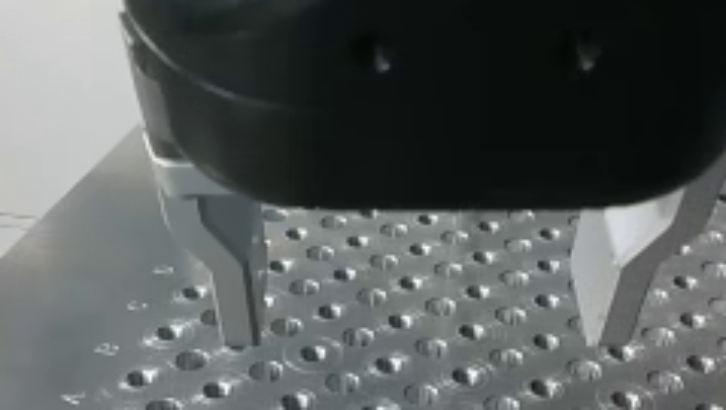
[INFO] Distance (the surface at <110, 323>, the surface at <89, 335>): 0.3 inches
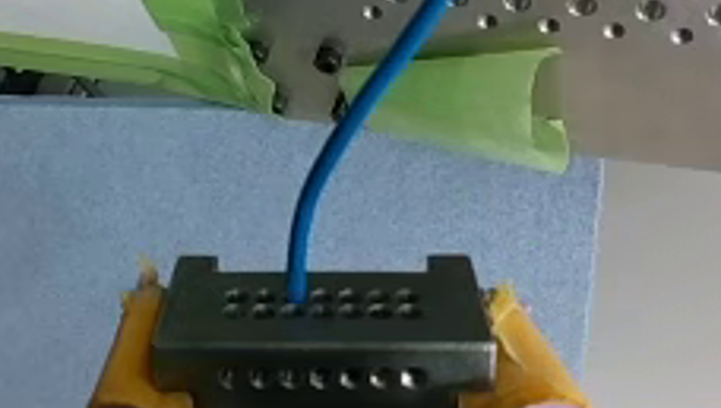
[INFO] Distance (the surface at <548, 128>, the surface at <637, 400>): 13.4 inches
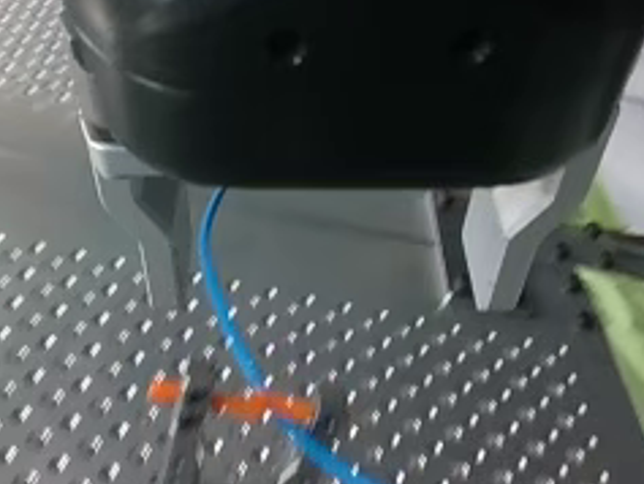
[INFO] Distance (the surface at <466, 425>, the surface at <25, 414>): 7.8 inches
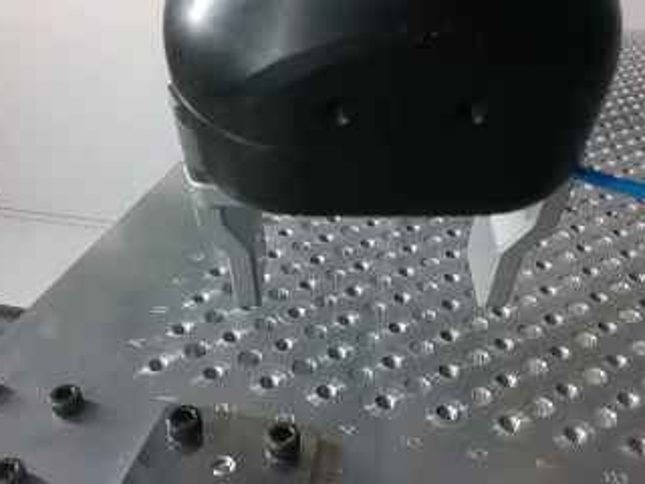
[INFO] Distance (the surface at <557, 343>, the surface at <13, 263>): 57.7 inches
